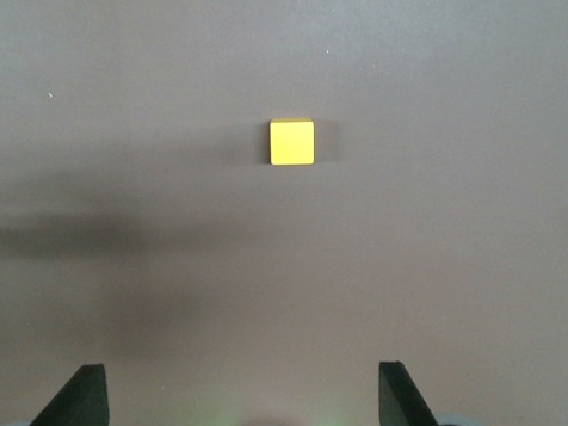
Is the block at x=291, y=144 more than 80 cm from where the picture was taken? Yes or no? No
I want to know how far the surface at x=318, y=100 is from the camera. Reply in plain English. It's 56.5 cm away.
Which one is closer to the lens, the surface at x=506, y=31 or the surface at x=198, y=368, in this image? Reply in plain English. The nearer one is the surface at x=506, y=31.
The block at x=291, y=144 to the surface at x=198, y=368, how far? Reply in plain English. Just about 36.3 cm.
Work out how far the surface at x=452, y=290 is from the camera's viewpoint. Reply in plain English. Looks like 64.0 cm.
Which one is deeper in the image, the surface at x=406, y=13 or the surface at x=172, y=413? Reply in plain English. The surface at x=172, y=413, by depth.
